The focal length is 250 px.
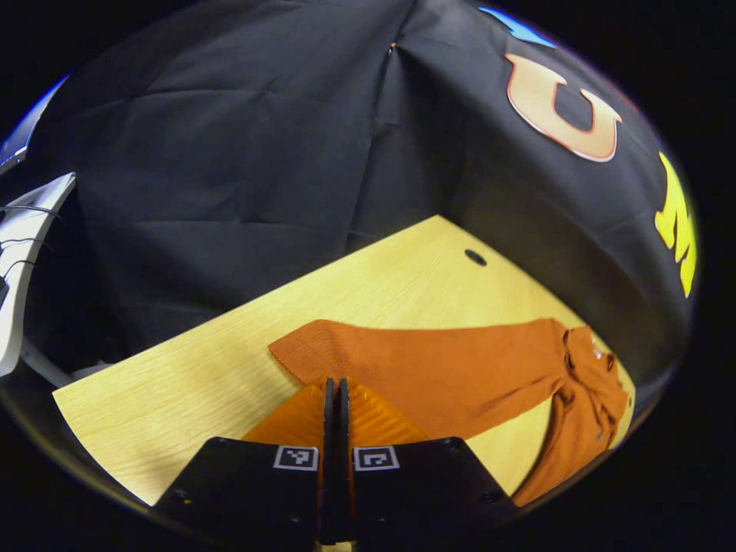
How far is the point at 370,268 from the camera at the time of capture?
279 mm

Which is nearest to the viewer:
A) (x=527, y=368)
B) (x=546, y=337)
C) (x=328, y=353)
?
(x=328, y=353)

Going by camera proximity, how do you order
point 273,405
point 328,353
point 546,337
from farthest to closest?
point 546,337
point 328,353
point 273,405

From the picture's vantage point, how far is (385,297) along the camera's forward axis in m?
0.243

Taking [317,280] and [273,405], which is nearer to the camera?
[273,405]

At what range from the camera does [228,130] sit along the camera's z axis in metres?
0.315

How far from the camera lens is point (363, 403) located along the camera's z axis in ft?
0.357

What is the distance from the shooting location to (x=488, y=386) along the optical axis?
18.7 cm

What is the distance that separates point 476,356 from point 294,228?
1.496ft

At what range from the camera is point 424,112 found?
421 millimetres

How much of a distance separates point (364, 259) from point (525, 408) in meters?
0.265

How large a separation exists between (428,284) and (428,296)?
0.025 meters

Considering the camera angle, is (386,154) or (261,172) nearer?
(261,172)

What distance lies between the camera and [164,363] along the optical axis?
0.111 meters

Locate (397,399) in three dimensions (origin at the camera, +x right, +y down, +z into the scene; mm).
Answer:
(24, 101, 156)

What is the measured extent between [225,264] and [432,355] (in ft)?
1.567

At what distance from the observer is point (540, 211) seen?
1.311 ft

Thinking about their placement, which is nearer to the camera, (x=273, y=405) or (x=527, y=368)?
(x=273, y=405)

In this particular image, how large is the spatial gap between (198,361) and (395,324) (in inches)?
6.54

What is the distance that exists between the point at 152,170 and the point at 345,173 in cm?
40.6

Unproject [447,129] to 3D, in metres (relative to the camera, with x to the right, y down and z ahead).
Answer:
(0.181, -0.356, 0.423)

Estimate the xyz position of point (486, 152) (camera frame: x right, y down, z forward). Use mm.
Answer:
(252, -285, 405)

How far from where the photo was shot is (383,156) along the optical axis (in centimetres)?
49.9
